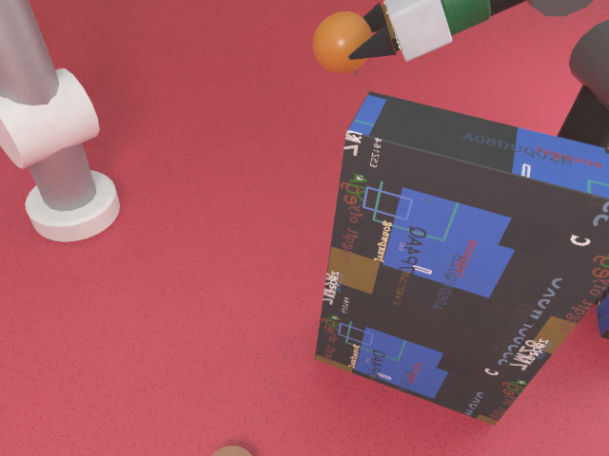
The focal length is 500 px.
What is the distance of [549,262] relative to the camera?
0.33m

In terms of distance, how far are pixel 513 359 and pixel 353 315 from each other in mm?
138

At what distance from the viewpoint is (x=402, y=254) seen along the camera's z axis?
0.38 m

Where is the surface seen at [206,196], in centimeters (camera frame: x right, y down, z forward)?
(-13.9, -4.5, 70.0)

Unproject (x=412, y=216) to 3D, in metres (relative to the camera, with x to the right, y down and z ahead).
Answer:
(0.076, -0.008, 0.349)

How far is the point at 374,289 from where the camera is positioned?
418mm

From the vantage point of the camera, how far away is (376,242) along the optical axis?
380mm

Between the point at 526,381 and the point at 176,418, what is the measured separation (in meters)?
0.32

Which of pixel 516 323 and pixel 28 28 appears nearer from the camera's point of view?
pixel 516 323

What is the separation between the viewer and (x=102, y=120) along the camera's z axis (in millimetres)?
812

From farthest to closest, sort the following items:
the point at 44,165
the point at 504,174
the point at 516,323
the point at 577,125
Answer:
1. the point at 577,125
2. the point at 44,165
3. the point at 516,323
4. the point at 504,174

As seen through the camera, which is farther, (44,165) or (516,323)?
(44,165)

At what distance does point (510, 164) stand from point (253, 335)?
0.34 meters

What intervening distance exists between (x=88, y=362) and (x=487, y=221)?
1.372 ft

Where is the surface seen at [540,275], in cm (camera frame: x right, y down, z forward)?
(16.3, 3.3, 34.4)

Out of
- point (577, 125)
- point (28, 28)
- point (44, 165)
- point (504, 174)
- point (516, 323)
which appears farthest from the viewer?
point (577, 125)

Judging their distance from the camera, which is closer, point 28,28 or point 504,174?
point 504,174

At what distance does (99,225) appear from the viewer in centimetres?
63.0

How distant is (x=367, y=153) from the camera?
0.33 metres

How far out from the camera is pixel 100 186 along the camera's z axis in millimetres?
650

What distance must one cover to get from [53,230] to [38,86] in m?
0.18

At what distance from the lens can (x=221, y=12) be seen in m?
1.12

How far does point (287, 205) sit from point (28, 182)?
367 millimetres
